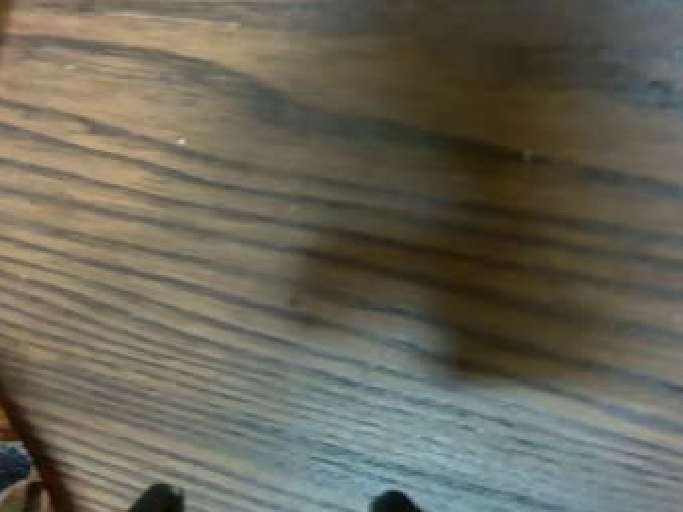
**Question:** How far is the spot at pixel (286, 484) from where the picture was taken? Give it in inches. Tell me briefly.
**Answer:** About 5.1 inches from the camera.

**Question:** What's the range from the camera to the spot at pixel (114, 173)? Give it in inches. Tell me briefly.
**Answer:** It's about 4.8 inches away.

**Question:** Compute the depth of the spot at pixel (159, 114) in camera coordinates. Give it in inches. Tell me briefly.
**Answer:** Approximately 4.6 inches.

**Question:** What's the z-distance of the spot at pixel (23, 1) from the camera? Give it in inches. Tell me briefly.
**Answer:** Close to 4.6 inches.

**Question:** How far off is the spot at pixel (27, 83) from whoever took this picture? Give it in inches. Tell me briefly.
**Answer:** Approximately 4.8 inches.

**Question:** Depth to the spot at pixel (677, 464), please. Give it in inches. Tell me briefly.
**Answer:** Somewhere near 4.3 inches.

